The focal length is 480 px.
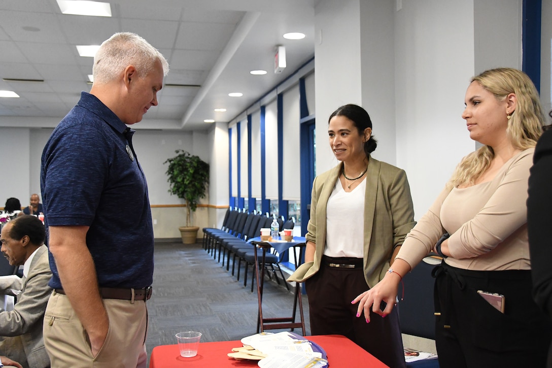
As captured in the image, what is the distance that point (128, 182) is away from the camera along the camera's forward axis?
4.50ft

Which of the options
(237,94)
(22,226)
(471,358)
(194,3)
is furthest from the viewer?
(237,94)

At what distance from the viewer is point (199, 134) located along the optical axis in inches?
537

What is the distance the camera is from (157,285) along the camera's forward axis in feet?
23.2

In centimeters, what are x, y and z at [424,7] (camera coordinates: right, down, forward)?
(101, -120, 327)

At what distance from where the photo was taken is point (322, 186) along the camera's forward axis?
2428 mm

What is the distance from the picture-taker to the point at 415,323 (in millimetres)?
2445

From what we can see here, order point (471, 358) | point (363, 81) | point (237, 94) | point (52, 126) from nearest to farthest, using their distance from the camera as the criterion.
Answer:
point (471, 358), point (363, 81), point (237, 94), point (52, 126)

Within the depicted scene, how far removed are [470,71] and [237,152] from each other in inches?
341

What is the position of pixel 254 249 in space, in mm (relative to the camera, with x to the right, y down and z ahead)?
(-215, 675, 4938)

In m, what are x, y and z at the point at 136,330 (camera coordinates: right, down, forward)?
(-0.41, 0.42, 1.40)

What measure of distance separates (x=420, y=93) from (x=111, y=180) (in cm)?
253

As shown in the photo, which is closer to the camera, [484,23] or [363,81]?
[484,23]

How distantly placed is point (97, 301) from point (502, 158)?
4.10 ft

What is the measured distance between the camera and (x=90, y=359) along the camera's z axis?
4.28 ft

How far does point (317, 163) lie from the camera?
4.34m

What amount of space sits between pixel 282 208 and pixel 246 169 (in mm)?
2818

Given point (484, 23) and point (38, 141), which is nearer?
point (484, 23)

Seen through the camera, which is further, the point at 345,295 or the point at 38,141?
the point at 38,141

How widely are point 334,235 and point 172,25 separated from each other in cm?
406

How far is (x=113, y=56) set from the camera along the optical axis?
141 cm

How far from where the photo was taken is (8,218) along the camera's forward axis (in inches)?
303

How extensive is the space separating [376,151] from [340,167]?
1.27 m
